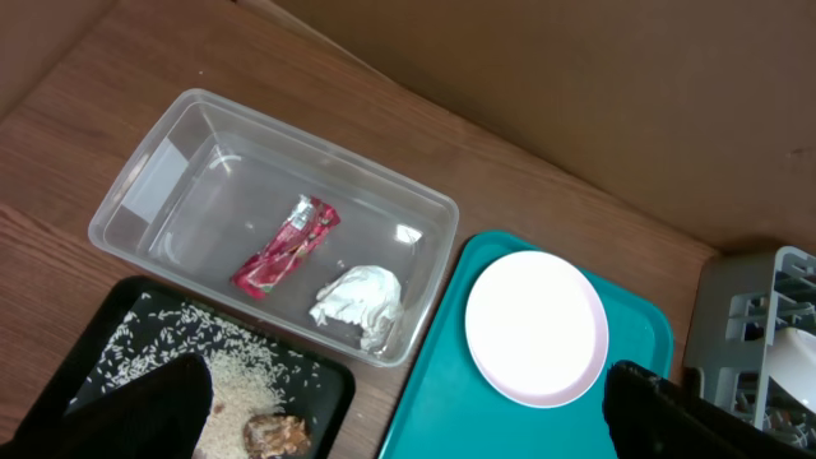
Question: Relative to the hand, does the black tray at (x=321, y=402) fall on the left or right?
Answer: Hmm, left.

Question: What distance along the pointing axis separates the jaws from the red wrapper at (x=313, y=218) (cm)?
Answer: 36.5 centimeters in the pointing direction.

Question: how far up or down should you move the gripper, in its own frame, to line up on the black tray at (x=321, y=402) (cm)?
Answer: The up/down offset of the black tray at (x=321, y=402) from the tool axis, in the gripper's own frame, is 30.0 centimeters down.

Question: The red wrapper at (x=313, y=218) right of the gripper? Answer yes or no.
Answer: no

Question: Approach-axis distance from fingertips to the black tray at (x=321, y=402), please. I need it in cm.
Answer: Roughly 25.6 centimeters ahead of the tips.

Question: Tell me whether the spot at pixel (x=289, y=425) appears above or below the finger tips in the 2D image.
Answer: The spot at pixel (x=289, y=425) appears below the finger tips in the 2D image.

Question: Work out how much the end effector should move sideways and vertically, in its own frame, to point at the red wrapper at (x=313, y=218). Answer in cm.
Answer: The gripper should go 11.2 centimeters left and 12.6 centimeters down.

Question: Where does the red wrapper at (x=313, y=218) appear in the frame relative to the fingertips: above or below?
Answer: In the frame, the red wrapper at (x=313, y=218) is above the fingertips.

